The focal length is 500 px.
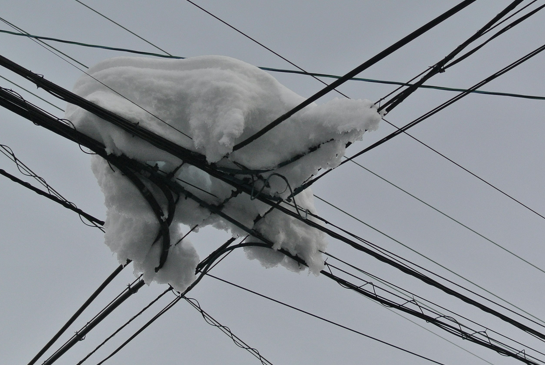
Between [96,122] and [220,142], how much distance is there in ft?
3.11

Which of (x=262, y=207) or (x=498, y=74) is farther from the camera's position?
(x=262, y=207)

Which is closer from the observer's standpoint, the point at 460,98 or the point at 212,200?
the point at 460,98

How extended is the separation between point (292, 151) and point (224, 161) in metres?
0.53

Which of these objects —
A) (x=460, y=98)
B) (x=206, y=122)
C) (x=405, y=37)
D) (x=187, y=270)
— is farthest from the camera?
(x=187, y=270)

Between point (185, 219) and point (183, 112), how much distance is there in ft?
3.02

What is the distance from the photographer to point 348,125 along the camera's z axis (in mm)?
3581

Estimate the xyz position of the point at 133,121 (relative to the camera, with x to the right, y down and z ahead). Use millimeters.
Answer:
(-1035, -453, 3909)

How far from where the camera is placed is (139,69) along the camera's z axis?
431 cm

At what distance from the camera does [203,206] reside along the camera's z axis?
4323mm

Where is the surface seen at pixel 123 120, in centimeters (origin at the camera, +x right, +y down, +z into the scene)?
(-108, -45, 382)

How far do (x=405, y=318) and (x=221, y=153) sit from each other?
226 cm

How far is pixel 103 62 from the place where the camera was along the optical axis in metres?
4.43

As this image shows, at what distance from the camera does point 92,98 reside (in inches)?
156

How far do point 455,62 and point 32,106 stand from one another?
267 cm

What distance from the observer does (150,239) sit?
14.5 ft

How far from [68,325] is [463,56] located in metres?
3.73

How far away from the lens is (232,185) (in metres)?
3.99

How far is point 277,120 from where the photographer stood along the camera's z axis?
3.75 metres

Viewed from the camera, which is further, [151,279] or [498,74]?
[151,279]

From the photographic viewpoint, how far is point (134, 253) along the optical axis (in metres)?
4.39

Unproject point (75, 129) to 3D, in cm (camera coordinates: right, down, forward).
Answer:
(-145, -39, 389)

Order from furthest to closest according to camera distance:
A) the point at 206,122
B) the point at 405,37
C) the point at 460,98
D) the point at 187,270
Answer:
1. the point at 187,270
2. the point at 206,122
3. the point at 460,98
4. the point at 405,37
